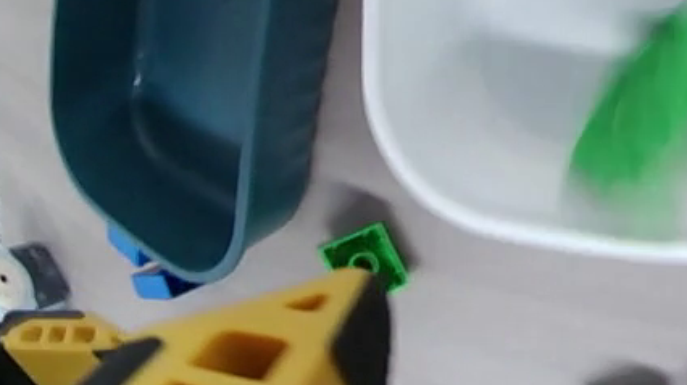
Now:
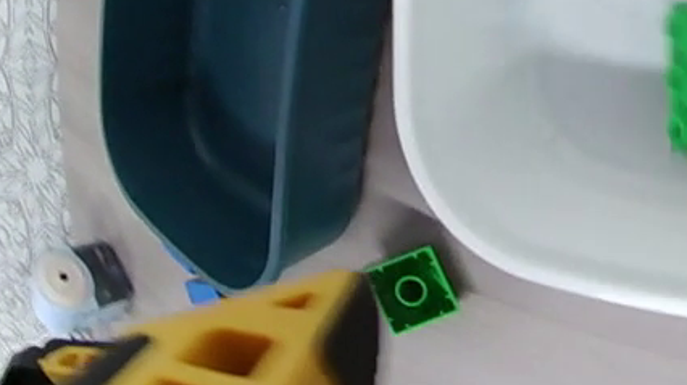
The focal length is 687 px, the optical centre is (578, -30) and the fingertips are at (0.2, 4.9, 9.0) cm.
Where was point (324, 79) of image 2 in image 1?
[286, 67]
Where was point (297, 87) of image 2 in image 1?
[264, 73]
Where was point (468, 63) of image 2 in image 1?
[425, 47]
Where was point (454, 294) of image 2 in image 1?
[405, 268]
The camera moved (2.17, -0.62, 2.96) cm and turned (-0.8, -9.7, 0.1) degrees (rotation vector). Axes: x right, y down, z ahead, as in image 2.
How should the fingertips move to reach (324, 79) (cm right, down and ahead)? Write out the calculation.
In image 1: (286, 67)
Lens distortion: too large to triangulate
Depth ≈ 23.6 cm
Right of the camera ≈ -9.3 cm
Down from the camera ≈ 4.0 cm
From the fingertips = (right, down, depth) - fingertips = (-9.3, 4.0, 23.6) - (0.2, 4.9, 9.0) = (-9.5, -0.9, 14.6) cm
Would closing now pinch that exact spot? no
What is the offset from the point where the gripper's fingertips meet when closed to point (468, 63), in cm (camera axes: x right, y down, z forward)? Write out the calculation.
In image 1: (425, 47)
Lens distortion: small
Without the rotation = (425, 47) rotated by (0.8, 9.7, -0.1) degrees = (544, 36)
Disparity in x = 544 - 468 = 76 px
Pixels from centre = 544 - 578 = -34 px
Depth = (focal length * move right - pixels from centre * move ahead) / disparity = (687 * 2.17 - (-34) * 2.96) / 76 = (1490.79 - (-100.64)) / 76 = 1591.43 / 76 = 20.9 cm
Right of the camera = (x - centre x) * depth / focal length = (468 - 578) * 20.9 / 687 = -3.3 cm
Down from the camera = (y - centre y) * depth / focal length = (63 - (-30)) * 20.9 / 687 = 2.8 cm
From the fingertips = (right, down, depth) - fingertips = (-3.3, 2.8, 20.9) - (0.2, 4.9, 9.0) = (-3.5, -2.1, 11.9) cm
Would closing now pinch that exact spot? no
